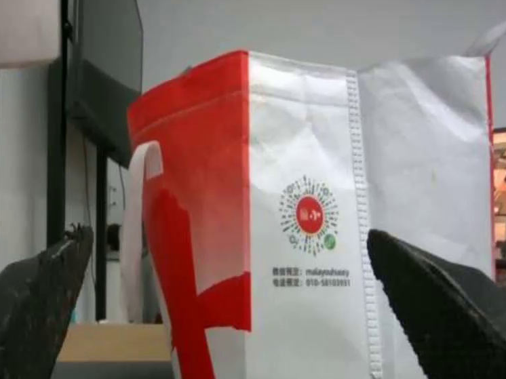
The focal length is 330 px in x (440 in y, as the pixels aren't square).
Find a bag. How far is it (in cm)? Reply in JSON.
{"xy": [270, 160], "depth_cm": 24.9}
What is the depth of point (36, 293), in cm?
9.1
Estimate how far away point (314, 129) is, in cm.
25.8
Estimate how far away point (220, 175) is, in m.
0.25
